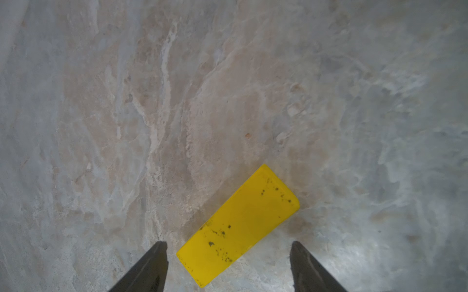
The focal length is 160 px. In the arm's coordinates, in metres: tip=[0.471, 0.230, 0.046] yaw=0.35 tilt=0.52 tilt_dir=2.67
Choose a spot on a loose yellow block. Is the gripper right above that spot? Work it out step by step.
Loose yellow block: at (237, 224)
Spot straight below the gripper: (234, 237)
Error right in the picture ≈ 0.002 m
Error up in the picture ≈ 0.009 m
Picture right, in the arm's axes = (cos(yaw), sin(yaw)) = (cos(0.35), sin(0.35)) = (0.939, 0.343)
Picture up, in the arm's axes = (-sin(yaw), cos(yaw)) = (-0.343, 0.939)
Move = error right × picture right + error up × picture up = 0.002 × (0.939, 0.343) + 0.009 × (-0.343, 0.939) = (-0.001, 0.009) m
Goal = tip + move = (0.471, 0.230) + (-0.001, 0.009) = (0.470, 0.239) m
Distance to move = √((-0.001)² + 0.009²) = 0.009 m
Lined up (within 0.02 m)? 0.009 < 0.02, so yes
